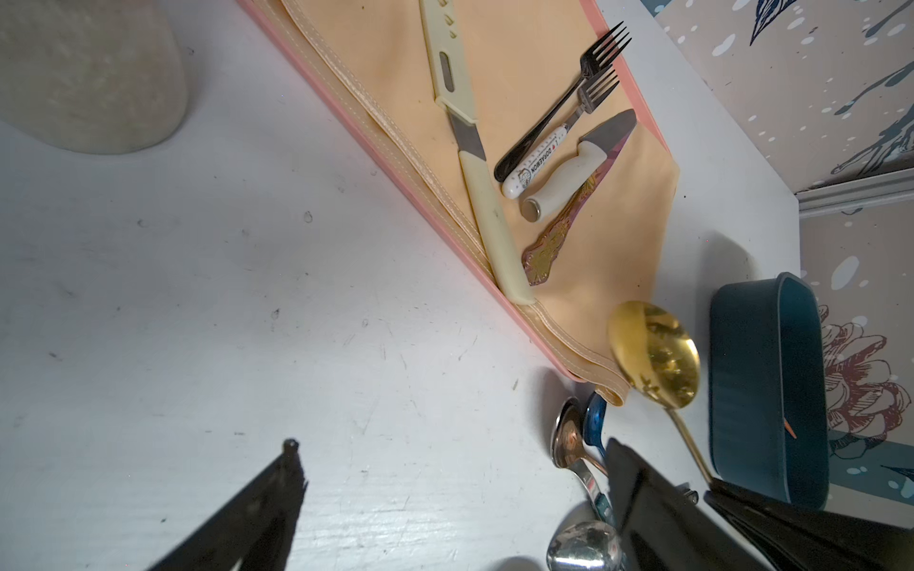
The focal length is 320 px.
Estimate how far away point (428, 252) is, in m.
0.201
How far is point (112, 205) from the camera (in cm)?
12.8
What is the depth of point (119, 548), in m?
0.123
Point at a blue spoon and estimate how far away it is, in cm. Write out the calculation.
Location: (595, 413)
Endpoints: (593, 445), (595, 391)
Apparent size = sqrt((595 - 593)**2 + (445 - 391)**2) = 54 px
True size ~ 4.0 cm
Depth = focal length * true size / apparent size = 320 * 4.0 / 54 = 23.7 cm
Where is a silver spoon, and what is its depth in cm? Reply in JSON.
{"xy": [585, 546], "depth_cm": 24.7}
